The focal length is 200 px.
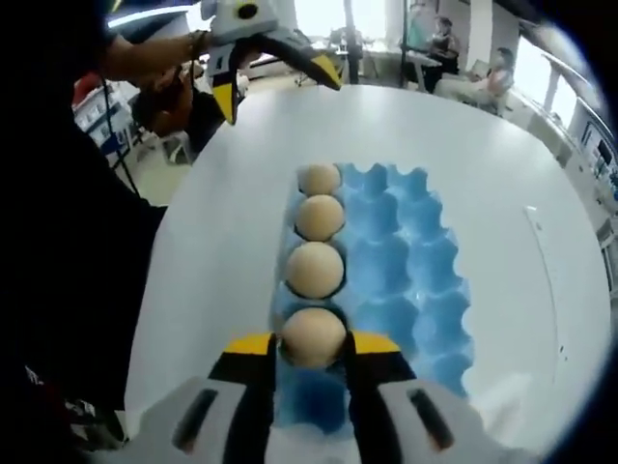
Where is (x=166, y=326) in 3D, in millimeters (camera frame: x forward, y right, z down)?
(162, -156, 95)

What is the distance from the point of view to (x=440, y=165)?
244 millimetres

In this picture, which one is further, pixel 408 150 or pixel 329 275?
pixel 408 150

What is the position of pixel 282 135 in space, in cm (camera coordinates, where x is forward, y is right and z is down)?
(31.4, -5.0, -17.5)

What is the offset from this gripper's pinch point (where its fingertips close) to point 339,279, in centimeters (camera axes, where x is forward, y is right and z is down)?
(0.2, 0.7, -2.8)

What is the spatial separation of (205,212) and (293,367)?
8.44 inches

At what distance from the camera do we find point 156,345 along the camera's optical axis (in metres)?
0.149

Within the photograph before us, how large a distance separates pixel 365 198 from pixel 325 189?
0.041 meters

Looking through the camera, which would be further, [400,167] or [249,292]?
[400,167]

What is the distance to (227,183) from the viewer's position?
26.3cm

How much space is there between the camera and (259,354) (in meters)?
0.078

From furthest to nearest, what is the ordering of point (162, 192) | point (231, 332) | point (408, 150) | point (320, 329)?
point (162, 192), point (408, 150), point (231, 332), point (320, 329)

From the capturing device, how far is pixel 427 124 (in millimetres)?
314

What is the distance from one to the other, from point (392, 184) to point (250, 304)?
7.14 inches

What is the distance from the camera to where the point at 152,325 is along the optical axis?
0.532 ft

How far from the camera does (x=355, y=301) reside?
0.126 metres

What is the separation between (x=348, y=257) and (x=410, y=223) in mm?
73

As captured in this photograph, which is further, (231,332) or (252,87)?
(252,87)

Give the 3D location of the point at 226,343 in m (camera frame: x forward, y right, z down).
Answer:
(0.152, -0.076, 0.094)

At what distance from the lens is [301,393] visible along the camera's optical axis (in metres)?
0.107

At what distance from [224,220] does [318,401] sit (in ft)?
0.683

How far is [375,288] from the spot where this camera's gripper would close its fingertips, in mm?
41

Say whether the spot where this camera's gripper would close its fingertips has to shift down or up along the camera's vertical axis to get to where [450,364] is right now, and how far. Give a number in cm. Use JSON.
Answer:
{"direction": "down", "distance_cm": 3.9}

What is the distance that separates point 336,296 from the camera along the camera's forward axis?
0.421 feet

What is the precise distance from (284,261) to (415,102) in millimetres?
498

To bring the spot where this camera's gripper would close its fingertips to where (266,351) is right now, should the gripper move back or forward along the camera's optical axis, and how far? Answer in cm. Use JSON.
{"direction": "back", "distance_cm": 4.5}

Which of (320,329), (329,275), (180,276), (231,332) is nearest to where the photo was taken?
(320,329)
